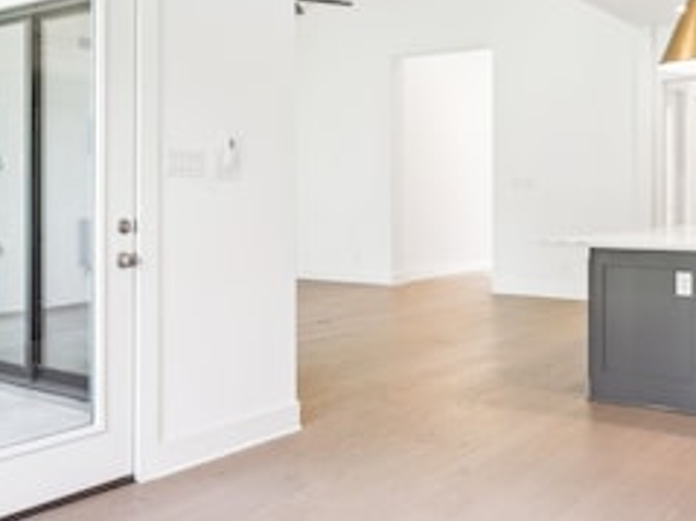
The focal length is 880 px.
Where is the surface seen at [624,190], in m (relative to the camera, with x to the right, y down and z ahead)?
(2.88, -0.72, 9.09)

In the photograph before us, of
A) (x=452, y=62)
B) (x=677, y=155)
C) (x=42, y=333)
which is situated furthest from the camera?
(x=452, y=62)

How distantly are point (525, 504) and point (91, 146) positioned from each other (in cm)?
216

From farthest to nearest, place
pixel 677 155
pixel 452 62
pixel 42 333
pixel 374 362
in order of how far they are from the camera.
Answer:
1. pixel 452 62
2. pixel 677 155
3. pixel 374 362
4. pixel 42 333

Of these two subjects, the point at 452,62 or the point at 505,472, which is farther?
the point at 452,62

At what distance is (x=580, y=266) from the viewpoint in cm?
949

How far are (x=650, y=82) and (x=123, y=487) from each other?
7.17 metres

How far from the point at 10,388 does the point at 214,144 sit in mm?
1327

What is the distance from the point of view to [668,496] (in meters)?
3.38

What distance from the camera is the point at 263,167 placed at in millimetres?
4122

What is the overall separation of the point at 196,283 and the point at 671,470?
2.18m

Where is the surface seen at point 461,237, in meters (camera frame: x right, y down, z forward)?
(1.64, -0.33, 12.55)

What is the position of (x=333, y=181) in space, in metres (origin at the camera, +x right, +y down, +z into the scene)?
(-0.18, -1.02, 11.44)

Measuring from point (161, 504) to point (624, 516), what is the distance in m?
1.72

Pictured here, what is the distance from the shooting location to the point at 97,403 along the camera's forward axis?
3.46m

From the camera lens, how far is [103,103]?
3417 mm

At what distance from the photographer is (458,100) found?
488 inches

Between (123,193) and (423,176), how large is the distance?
27.5ft

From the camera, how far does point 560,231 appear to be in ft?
31.8

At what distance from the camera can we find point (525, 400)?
4.99 m

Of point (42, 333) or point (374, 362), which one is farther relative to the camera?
point (374, 362)

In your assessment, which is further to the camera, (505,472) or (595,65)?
(595,65)

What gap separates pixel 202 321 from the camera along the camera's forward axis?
383 cm
